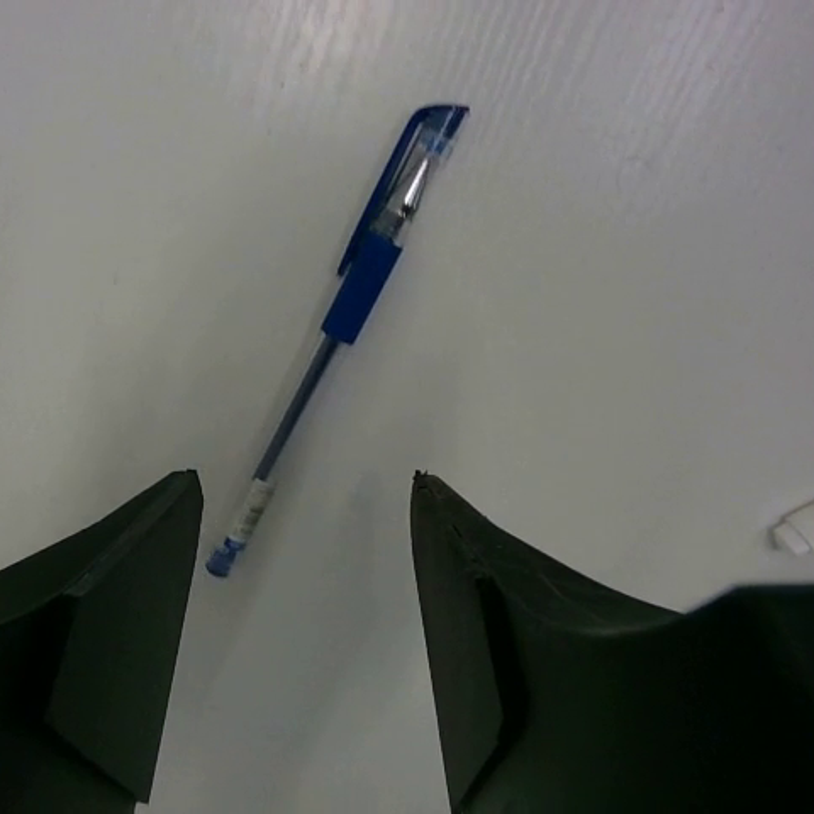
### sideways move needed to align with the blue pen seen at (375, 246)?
For the blue pen: 19 millimeters right.

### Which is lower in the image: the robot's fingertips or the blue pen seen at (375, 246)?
The robot's fingertips are lower in the image.

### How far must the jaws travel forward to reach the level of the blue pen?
60 millimeters or so.

